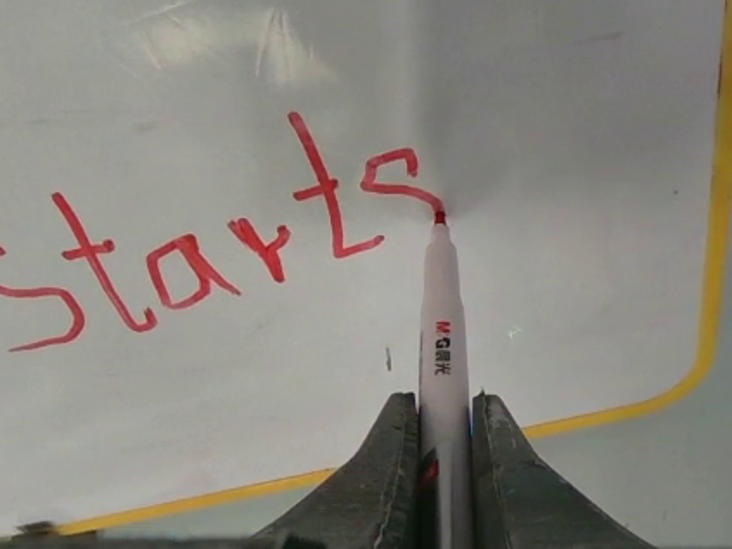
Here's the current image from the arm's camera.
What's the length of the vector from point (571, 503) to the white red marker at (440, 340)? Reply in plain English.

About 6.9cm.

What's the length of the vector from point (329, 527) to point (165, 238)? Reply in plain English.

About 12.5cm.

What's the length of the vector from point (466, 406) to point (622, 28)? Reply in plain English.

About 8.4cm.

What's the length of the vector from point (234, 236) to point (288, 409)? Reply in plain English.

About 7.3cm.

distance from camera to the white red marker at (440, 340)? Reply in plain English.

Roughly 15.2cm from the viewpoint.

